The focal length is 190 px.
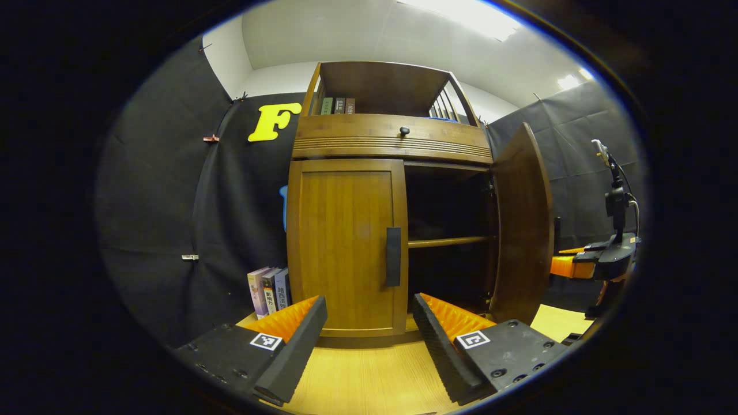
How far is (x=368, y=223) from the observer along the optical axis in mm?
417

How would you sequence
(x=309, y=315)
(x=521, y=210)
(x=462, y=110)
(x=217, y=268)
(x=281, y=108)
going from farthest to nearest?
(x=462, y=110), (x=281, y=108), (x=217, y=268), (x=521, y=210), (x=309, y=315)

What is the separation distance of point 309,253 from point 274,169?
647 mm

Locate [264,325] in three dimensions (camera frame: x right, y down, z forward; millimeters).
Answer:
(-65, 84, 82)

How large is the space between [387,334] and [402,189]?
448 millimetres

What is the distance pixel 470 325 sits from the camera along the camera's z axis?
78 mm

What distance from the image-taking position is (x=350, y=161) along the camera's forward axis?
0.425 m

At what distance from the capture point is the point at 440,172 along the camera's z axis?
0.499 metres

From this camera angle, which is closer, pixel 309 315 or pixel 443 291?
pixel 309 315

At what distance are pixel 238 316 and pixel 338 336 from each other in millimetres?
769

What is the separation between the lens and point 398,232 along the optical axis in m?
0.384

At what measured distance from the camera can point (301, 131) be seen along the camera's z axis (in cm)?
42.8

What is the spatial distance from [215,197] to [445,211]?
3.744 ft

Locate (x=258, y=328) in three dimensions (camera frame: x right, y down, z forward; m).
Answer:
(-0.067, 0.084, 0.076)

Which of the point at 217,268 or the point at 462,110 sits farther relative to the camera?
the point at 462,110

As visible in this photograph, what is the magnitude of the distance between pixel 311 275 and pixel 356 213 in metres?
0.198

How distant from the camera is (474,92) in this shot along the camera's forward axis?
1.563m

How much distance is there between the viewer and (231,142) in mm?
773

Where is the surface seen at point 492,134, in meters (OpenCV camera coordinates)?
(1.008, -0.687, 1.124)

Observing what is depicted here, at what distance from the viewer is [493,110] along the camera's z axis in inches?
62.09

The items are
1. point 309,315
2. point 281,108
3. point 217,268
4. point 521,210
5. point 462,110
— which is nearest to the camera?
point 309,315

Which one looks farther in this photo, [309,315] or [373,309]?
[373,309]

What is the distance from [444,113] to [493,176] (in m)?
0.617
